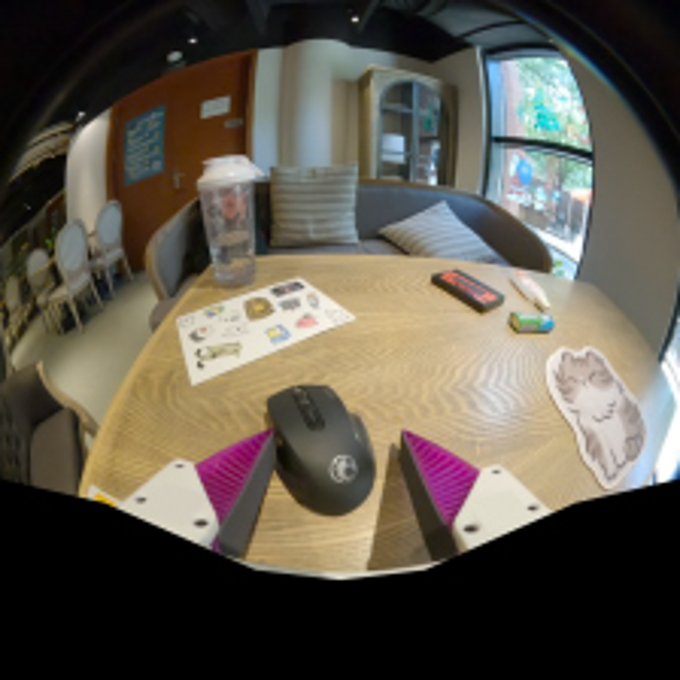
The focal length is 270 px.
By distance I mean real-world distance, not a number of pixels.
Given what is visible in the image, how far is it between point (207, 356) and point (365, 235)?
3.890ft

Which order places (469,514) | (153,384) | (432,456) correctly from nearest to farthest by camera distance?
(469,514) < (432,456) < (153,384)

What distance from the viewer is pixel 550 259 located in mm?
941

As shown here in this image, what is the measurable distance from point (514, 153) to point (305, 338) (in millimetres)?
2114

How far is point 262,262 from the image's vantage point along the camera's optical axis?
512 mm

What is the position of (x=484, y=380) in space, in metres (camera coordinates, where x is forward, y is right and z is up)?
(0.264, 0.161, -0.047)

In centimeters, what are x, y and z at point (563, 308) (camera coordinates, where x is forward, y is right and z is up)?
(41.6, 48.2, 6.7)

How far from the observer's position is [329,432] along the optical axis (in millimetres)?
161

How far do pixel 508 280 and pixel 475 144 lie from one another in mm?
1879

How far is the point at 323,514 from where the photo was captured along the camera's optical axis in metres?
0.16

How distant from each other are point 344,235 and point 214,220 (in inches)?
37.69

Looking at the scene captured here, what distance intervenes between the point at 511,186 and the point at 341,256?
6.072 ft

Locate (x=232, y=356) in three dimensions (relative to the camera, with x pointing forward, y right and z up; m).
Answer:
(0.290, -0.125, -0.021)

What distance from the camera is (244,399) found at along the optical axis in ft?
0.80

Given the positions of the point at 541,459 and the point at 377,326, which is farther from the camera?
the point at 377,326

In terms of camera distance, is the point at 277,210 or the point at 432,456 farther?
the point at 277,210

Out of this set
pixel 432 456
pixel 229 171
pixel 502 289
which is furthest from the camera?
pixel 502 289

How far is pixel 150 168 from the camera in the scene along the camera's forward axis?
173.4 centimetres

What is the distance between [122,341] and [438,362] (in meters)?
2.09

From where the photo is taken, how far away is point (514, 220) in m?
1.11

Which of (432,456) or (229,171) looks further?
(229,171)

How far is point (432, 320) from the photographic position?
1.171 ft

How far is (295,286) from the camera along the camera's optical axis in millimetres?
427
